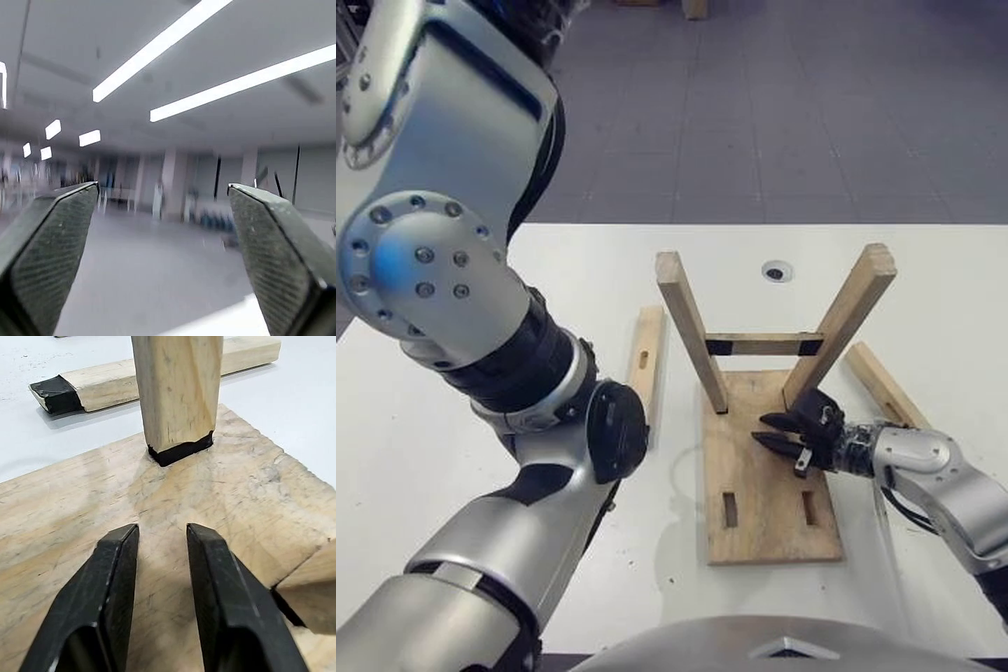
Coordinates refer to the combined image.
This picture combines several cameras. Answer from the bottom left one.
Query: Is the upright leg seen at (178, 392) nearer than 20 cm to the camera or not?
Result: yep
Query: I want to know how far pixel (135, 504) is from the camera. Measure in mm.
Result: Around 121 mm.
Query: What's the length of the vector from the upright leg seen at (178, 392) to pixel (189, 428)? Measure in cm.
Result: It comes to 2.1 cm.
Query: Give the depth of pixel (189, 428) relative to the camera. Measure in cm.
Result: 13.0 cm, roughly.
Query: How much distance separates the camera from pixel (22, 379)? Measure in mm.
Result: Close to 213 mm.
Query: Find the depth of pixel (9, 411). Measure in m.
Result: 0.181 m.
